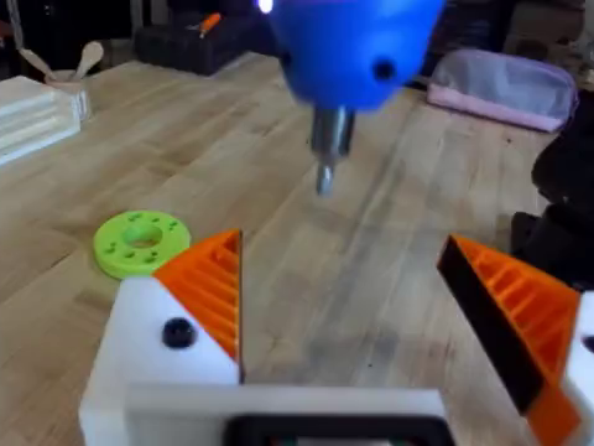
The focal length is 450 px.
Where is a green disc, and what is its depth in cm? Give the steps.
Pixel: (141, 237)
Edges: (94, 249), (189, 235)
Span in the image = sqrt((189 - 94)**2 + (249 - 235)**2) = 96 px
Actual span ~ 9.0 cm
Distance = focal length * actual span / span in the image = 450 * 9.0 / 96 = 42.2 cm
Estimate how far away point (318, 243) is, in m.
0.480
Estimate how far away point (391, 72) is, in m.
0.110
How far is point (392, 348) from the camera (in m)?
0.375
